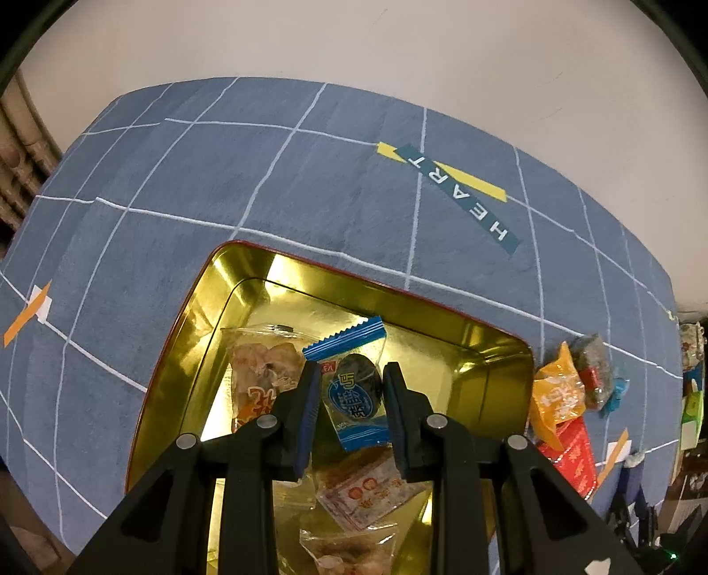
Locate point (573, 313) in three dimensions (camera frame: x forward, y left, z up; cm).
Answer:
(19.6, -21.0, -1.2)

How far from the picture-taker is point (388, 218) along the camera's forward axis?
19.7cm

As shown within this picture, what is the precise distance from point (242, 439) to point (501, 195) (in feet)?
0.931

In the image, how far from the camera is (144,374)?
135 mm

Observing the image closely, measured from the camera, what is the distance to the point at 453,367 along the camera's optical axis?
6.42 inches

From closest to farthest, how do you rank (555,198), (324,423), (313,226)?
1. (324,423)
2. (313,226)
3. (555,198)

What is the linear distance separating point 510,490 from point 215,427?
0.148 m

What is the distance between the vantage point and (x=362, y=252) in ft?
0.605

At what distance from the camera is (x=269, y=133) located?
216mm

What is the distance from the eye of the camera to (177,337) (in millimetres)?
104

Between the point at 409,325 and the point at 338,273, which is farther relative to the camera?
the point at 409,325

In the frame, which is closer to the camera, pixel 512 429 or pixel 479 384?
pixel 512 429

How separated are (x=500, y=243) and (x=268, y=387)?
0.210m

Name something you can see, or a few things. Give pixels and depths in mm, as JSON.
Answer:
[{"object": "tin", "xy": [230, 274], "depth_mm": 137}]

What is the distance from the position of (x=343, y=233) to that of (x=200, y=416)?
5.98 inches

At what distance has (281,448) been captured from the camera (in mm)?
67

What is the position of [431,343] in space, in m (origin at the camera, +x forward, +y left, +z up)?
(0.166, -0.049, -0.027)

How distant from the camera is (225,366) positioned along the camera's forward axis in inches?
5.73
